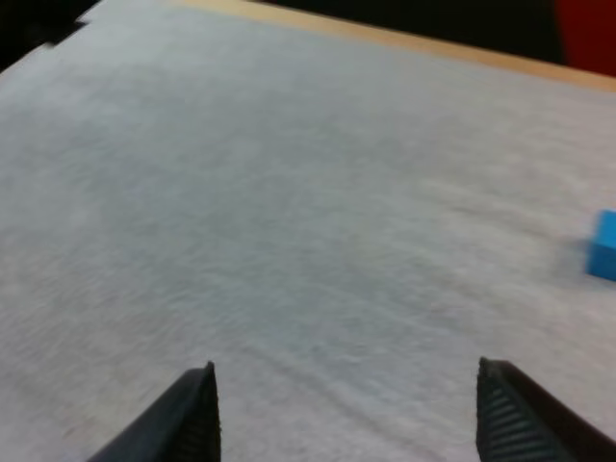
The surface at (603, 256) — depth?
A: 74 cm
B: 115 cm
C: 48 cm
D: 31 cm
C: 48 cm
The surface at (423, 270) — depth?
A: 103 cm
B: 13 cm
C: 26 cm
D: 52 cm
D: 52 cm
The surface at (60, 376) — depth?
A: 26 cm
B: 49 cm
B: 49 cm
The surface at (238, 177) — depth?
A: 20 cm
B: 36 cm
C: 62 cm
D: 108 cm
C: 62 cm
The surface at (146, 389) — depth?
A: 108 cm
B: 72 cm
C: 47 cm
C: 47 cm
